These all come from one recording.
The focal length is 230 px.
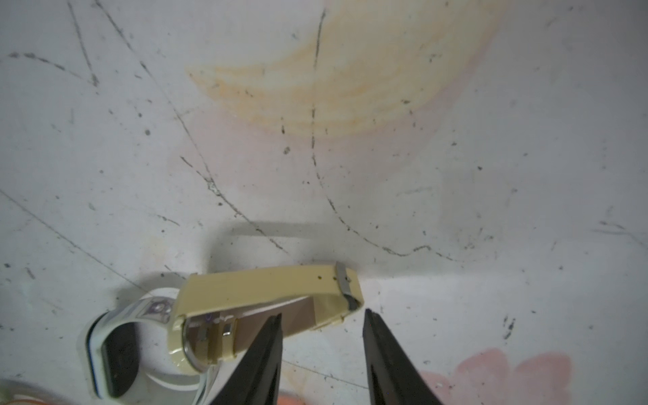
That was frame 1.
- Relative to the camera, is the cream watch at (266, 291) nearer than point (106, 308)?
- Yes.
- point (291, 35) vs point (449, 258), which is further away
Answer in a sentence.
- Point (449, 258) is more distant.
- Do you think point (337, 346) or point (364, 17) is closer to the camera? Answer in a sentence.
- The nearer one is point (364, 17).
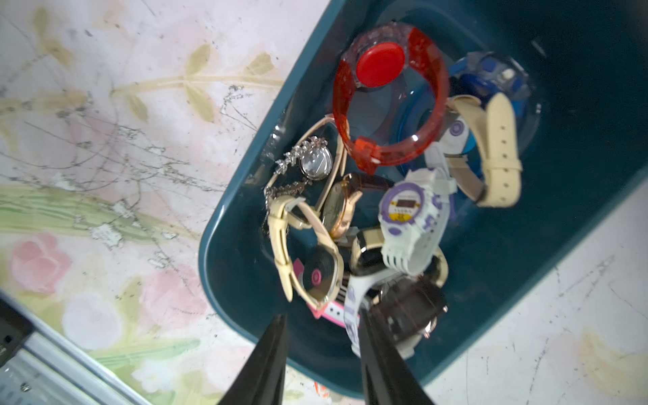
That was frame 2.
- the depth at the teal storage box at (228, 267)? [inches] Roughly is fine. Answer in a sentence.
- The teal storage box at (228, 267) sits about 6 in away.
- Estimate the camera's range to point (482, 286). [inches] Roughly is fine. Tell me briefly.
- 6 in.
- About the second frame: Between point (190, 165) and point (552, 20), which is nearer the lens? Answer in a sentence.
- Point (552, 20) is the nearer one.
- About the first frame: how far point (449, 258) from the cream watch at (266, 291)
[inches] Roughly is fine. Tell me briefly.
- Approximately 3 in.
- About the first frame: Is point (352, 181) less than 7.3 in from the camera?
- Yes.
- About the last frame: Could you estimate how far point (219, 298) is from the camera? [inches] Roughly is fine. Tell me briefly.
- Maybe 5 in.
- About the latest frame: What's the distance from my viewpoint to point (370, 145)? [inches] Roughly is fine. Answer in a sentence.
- I'd say 5 in.
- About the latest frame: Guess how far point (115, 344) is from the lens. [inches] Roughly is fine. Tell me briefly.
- Depth: 9 in.
